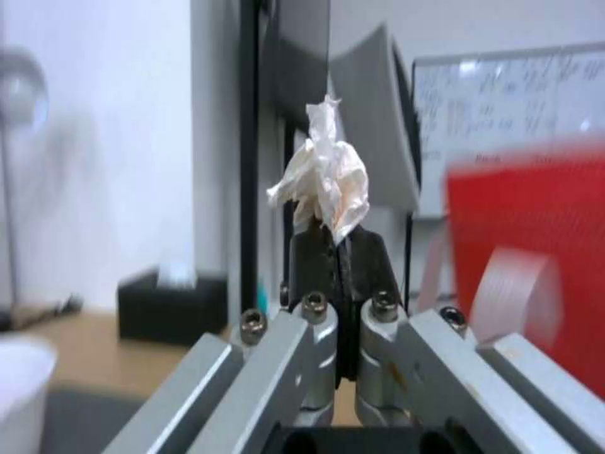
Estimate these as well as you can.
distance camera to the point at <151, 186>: 75 cm.
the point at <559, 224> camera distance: 13 cm.
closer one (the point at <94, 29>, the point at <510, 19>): The point at <94, 29>.
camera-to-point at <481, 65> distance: 247 cm.
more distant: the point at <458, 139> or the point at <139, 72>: The point at <458, 139>.
